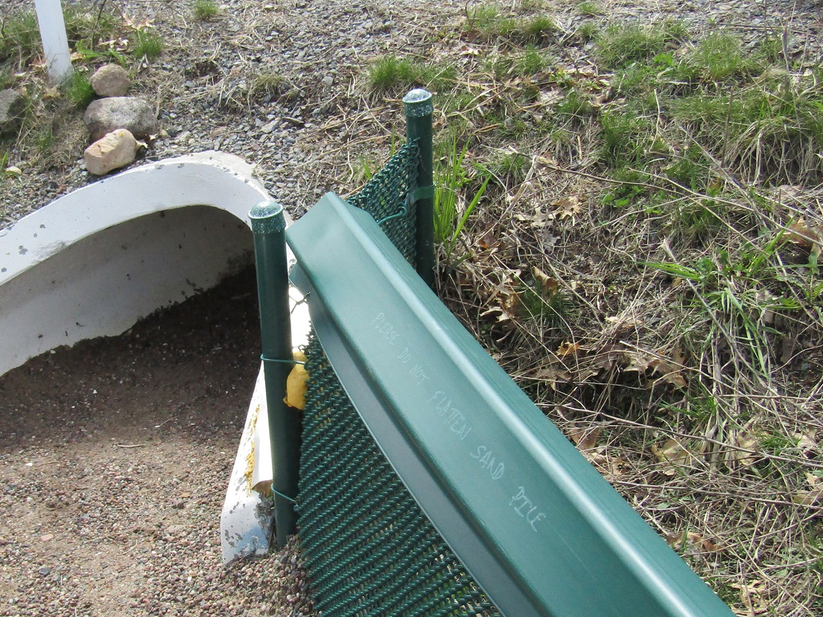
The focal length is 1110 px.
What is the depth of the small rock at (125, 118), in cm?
456.2
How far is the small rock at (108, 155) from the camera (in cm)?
442.2
